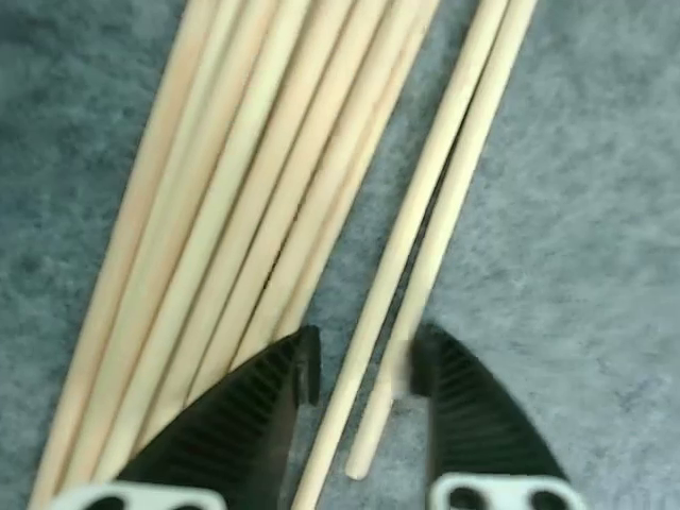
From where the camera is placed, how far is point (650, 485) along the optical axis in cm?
14.5

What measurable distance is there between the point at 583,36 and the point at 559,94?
0.043 ft

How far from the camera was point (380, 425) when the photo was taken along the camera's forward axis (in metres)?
0.130

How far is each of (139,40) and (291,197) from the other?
48mm

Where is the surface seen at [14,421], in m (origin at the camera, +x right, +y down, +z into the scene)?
(-0.095, 0.046, 0.134)

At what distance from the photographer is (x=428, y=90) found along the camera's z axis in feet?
0.372

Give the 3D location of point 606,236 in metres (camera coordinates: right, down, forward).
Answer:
(0.064, -0.005, 0.122)

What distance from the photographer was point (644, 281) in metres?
0.126

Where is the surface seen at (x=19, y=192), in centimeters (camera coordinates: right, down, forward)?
(-8.1, -1.5, 11.6)

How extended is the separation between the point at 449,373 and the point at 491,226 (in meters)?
0.039

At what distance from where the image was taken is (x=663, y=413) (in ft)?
0.452

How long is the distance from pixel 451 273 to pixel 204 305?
0.064m

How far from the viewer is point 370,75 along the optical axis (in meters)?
0.109

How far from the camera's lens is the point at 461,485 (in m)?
0.076

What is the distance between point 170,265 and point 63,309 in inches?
1.30

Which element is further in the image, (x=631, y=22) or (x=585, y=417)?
(x=585, y=417)

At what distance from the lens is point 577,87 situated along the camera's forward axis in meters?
0.113

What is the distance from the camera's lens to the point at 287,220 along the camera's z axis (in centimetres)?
11.7

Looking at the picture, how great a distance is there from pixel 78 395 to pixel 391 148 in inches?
4.09
